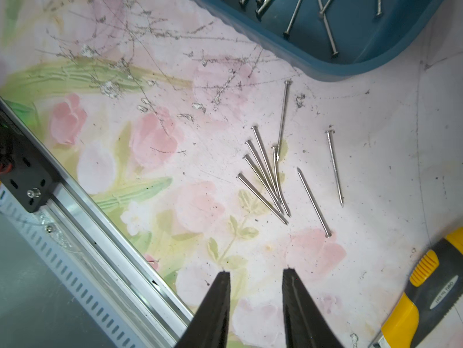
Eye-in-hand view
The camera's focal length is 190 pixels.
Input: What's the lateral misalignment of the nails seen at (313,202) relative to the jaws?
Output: 2.4 inches right
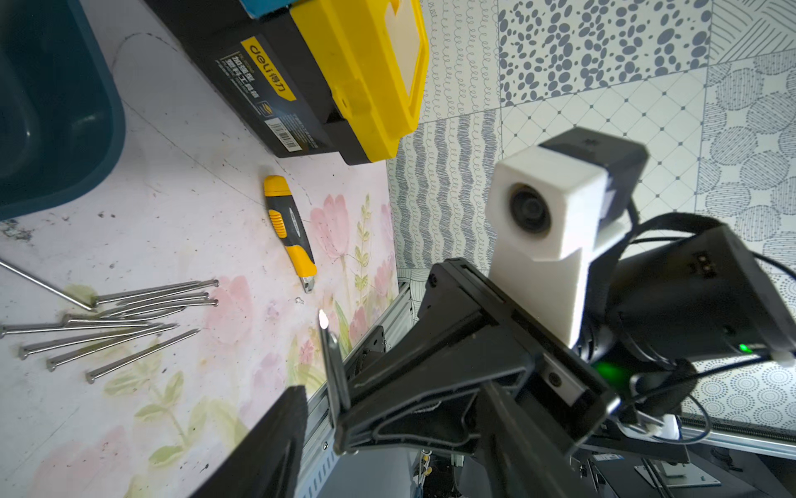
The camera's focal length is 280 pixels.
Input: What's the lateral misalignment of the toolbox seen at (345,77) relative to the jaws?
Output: 1.5 inches left
